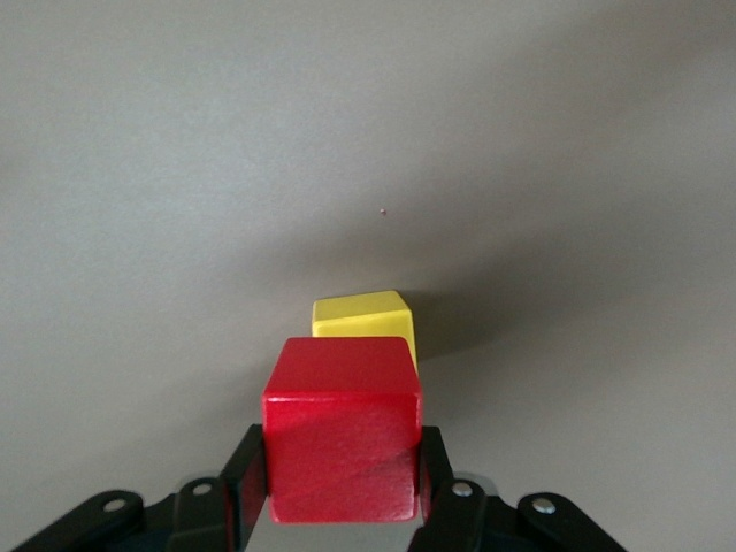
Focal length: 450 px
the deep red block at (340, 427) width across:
5.2cm
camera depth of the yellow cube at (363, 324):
21.9cm
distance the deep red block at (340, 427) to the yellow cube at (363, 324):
7.9cm
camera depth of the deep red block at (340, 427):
14.4cm
